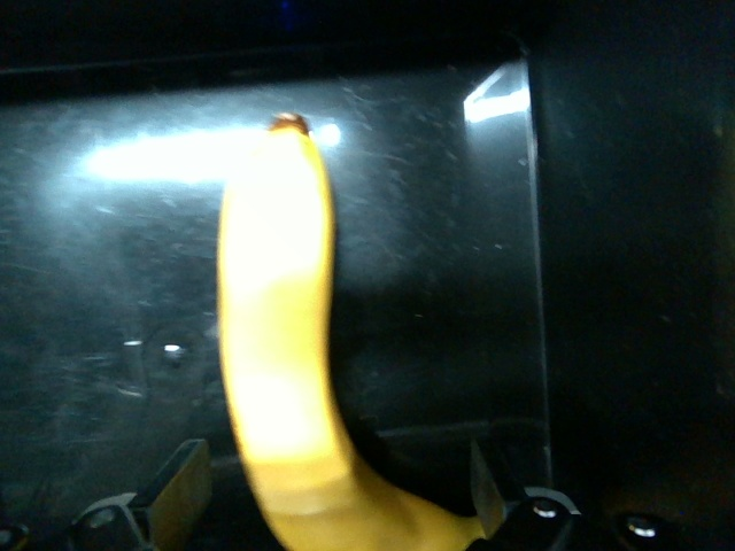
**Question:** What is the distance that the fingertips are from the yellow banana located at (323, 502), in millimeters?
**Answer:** It measures 21 millimeters.

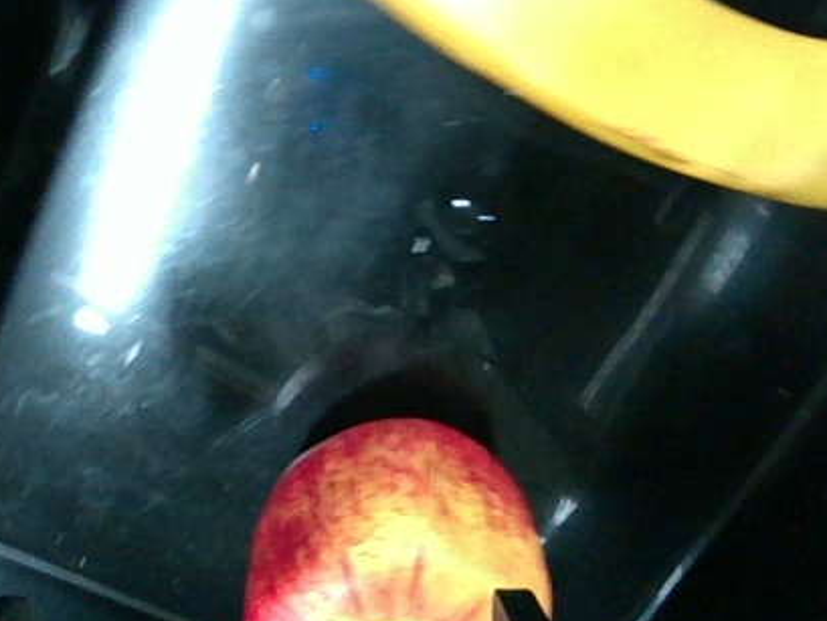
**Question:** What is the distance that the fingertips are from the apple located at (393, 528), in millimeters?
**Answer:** It measures 32 millimeters.

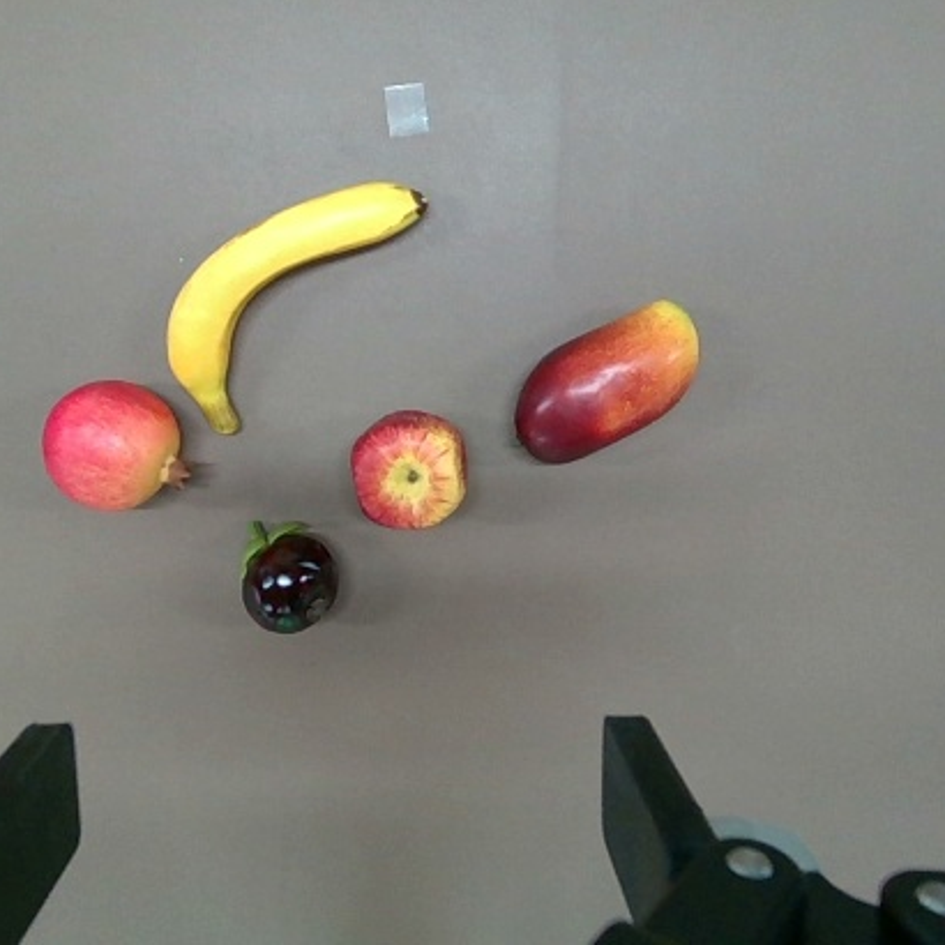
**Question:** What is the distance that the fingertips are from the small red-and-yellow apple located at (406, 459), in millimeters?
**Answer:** It measures 343 millimeters.

